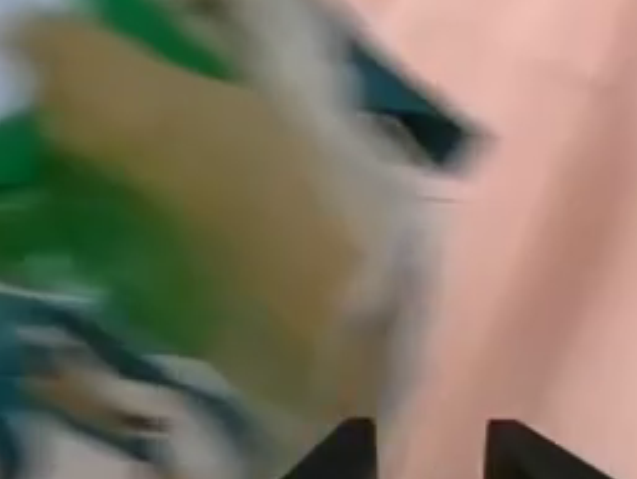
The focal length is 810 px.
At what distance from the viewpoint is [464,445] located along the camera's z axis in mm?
279

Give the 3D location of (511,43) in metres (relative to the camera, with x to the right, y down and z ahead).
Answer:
(0.093, -0.093, 0.389)

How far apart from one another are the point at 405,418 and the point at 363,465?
201mm

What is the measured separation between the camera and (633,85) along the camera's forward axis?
0.379m

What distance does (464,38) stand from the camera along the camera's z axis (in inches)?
15.29

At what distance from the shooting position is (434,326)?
11.98 inches

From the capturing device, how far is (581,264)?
12.75 inches

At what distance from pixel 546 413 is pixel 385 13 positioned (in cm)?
20.7

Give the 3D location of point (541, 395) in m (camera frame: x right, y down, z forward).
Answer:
(0.083, 0.058, 0.291)

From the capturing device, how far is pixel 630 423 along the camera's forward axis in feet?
0.942

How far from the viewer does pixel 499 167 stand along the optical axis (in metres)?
0.348

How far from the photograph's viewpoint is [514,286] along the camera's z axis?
31.6cm

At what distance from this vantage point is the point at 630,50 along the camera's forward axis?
15.40 inches

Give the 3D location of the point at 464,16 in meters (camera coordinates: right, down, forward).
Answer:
(0.071, -0.107, 0.397)
